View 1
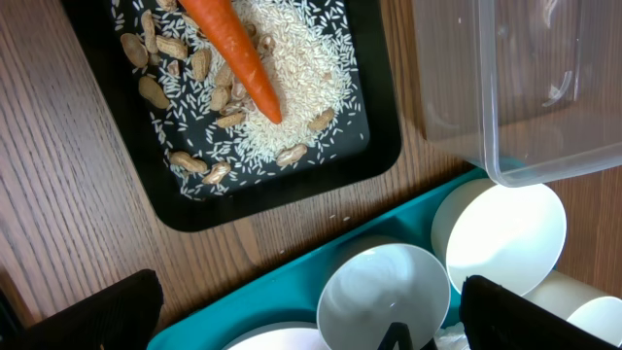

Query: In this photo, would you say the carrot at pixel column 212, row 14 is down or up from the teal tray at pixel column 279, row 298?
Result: Up
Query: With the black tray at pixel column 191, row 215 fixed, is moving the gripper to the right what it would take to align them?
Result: No
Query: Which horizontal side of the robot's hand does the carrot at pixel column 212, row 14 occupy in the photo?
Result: Left
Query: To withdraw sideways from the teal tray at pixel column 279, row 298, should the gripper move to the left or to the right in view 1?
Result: Right
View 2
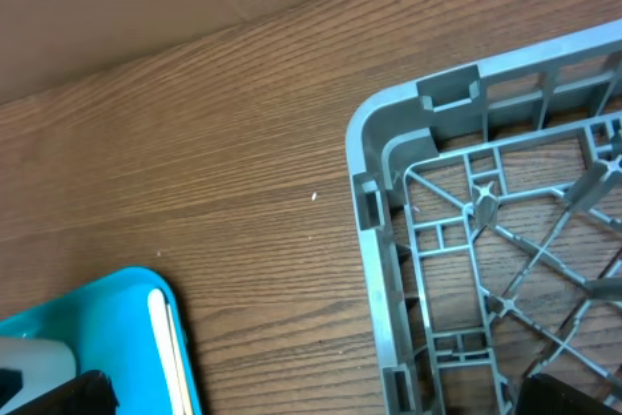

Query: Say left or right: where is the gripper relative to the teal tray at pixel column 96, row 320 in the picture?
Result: Right
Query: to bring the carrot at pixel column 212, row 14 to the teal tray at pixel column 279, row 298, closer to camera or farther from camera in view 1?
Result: Farther
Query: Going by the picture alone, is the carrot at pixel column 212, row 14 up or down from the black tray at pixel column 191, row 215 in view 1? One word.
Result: Up
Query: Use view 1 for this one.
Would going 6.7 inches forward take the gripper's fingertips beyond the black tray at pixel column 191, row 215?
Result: Yes
